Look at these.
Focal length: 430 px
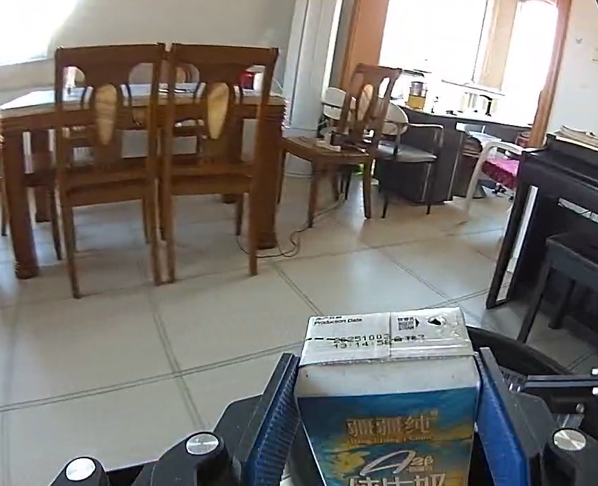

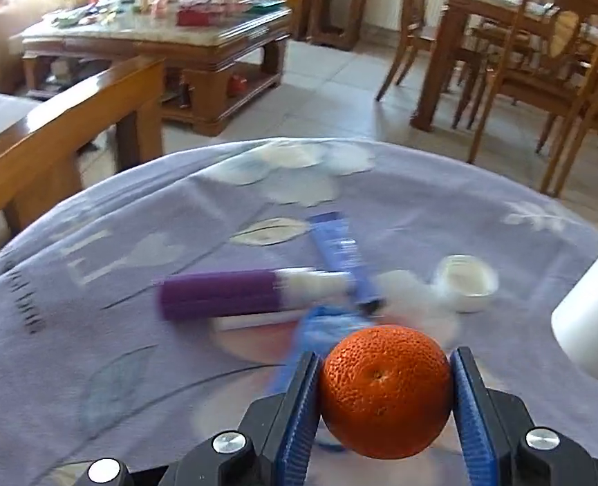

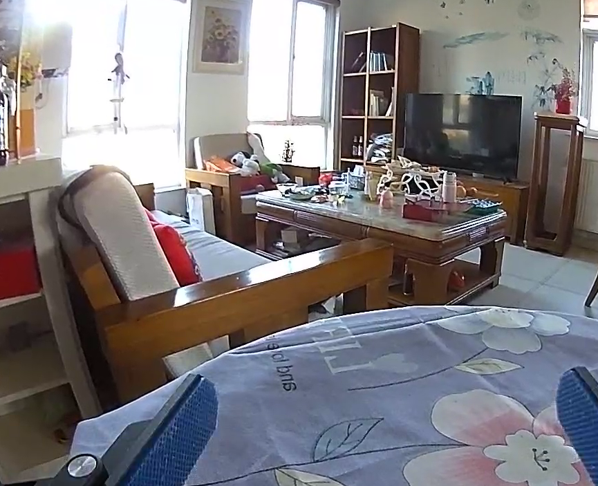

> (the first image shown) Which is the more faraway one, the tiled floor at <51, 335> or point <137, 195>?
point <137, 195>
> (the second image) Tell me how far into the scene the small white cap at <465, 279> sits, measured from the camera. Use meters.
~0.25m
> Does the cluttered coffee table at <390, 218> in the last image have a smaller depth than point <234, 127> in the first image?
no
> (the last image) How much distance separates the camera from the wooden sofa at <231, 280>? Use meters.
~0.96m
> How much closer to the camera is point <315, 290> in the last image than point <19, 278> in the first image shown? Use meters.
0.65m
